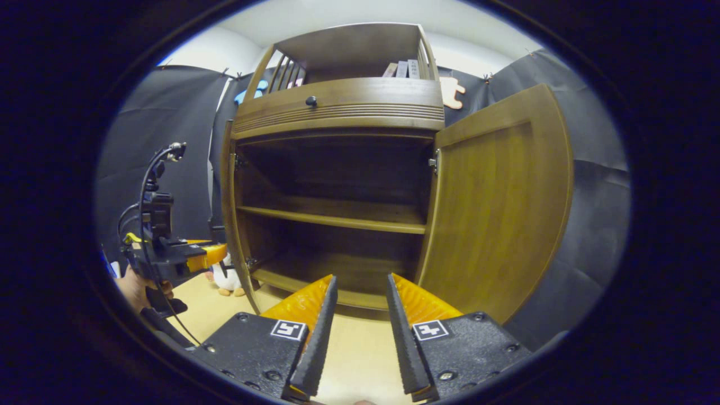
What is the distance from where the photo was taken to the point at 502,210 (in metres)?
0.129

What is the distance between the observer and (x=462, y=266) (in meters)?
0.195

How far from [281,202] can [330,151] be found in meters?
0.293

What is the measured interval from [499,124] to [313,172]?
2.158ft

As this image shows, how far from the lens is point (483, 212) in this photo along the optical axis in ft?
0.530

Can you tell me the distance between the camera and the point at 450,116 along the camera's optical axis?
764 millimetres

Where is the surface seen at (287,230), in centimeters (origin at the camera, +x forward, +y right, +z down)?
(74.2, -32.4, 11.9)

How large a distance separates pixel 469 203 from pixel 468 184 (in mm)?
28

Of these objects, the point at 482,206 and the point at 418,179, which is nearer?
the point at 482,206

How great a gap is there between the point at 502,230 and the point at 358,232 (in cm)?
61.7

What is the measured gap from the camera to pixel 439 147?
287 millimetres

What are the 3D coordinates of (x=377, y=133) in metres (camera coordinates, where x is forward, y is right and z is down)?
(0.325, 0.033, -0.162)

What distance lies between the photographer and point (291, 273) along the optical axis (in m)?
0.564

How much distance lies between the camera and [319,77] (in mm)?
640

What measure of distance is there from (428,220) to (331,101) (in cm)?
34.6

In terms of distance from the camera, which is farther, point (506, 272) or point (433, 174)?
point (433, 174)

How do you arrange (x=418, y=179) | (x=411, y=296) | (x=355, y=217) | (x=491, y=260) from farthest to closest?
1. (x=418, y=179)
2. (x=355, y=217)
3. (x=491, y=260)
4. (x=411, y=296)

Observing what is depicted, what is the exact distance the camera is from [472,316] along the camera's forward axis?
62 millimetres

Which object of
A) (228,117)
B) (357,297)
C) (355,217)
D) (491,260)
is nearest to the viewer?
(491,260)

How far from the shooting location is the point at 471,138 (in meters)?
0.176

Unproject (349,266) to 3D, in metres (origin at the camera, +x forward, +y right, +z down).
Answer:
(0.654, -0.044, 0.257)

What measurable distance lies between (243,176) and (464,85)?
49.40 inches

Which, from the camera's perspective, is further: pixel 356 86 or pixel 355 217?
pixel 355 217
